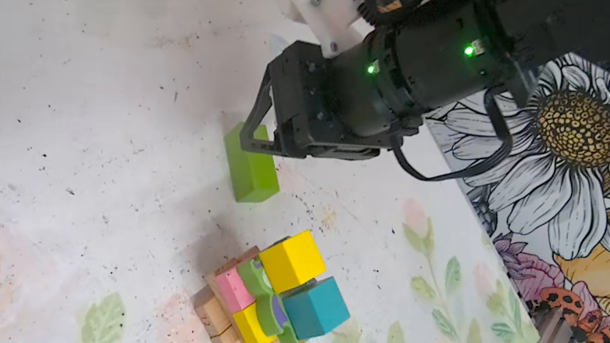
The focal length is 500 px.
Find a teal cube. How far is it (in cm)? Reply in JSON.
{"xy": [316, 308], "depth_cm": 33.6}
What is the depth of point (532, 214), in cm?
69.2
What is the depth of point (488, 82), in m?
0.264
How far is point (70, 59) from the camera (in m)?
0.398
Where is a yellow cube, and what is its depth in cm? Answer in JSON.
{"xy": [292, 262], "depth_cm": 33.9}
